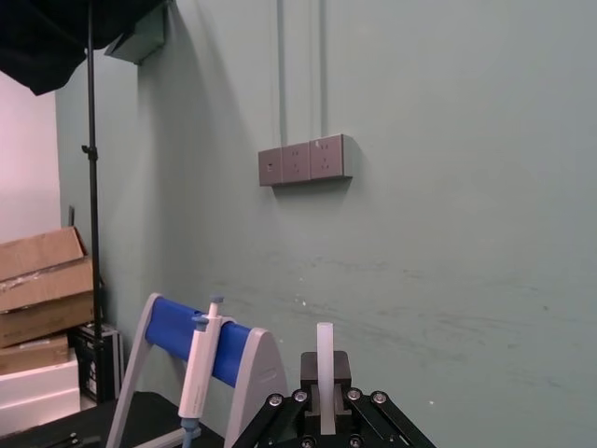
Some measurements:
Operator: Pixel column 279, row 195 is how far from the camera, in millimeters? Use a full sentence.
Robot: The estimated depth of pixel column 279, row 195 from the camera is 927 mm.
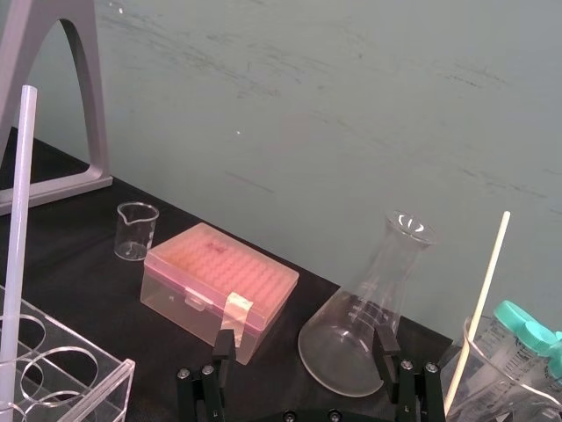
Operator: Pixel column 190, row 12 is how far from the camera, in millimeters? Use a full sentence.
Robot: The estimated depth of pixel column 190, row 12 from the camera is 650 mm.
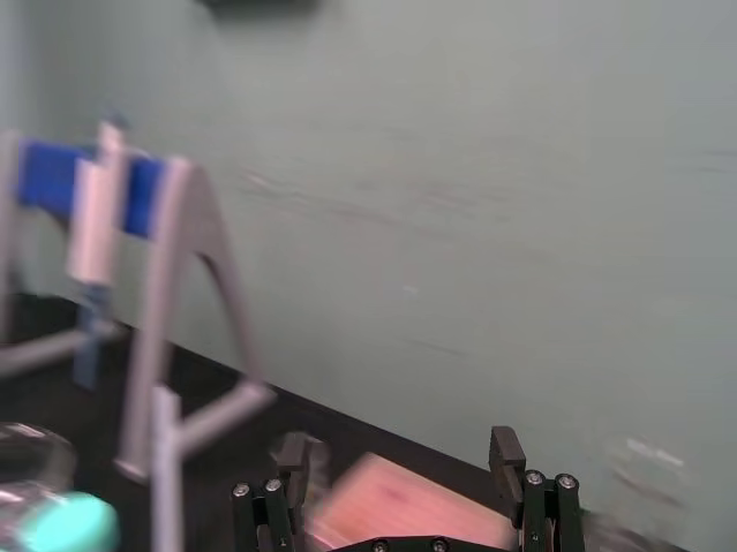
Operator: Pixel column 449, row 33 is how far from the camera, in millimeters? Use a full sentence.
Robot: The estimated depth of pixel column 449, row 33 from the camera is 599 mm.
